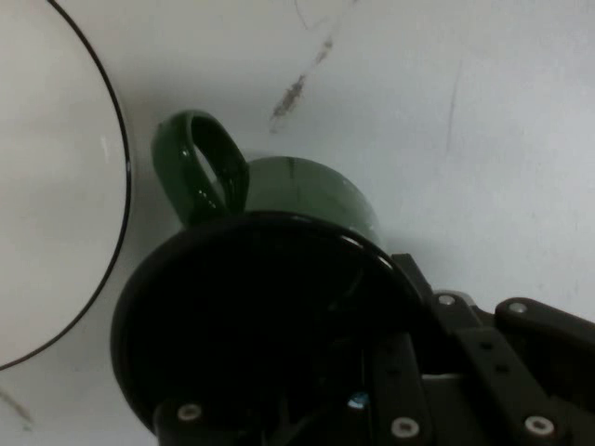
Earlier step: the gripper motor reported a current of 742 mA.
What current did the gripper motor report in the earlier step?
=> The gripper motor reported a current of 742 mA.
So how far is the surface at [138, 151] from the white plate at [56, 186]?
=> About 4.1 centimetres.
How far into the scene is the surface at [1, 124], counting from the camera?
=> Roughly 25.6 centimetres from the viewpoint.
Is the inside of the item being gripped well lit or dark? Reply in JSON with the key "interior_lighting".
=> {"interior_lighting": "dark"}
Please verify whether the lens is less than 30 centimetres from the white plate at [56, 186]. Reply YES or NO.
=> YES.
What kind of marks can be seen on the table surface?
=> The surface has brownish scuffs and faint scratch lines.
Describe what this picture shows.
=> A black gripper is at a green mug with a dark rim and interior, on a scuffed white surface beside part of a white plate with a black edge.
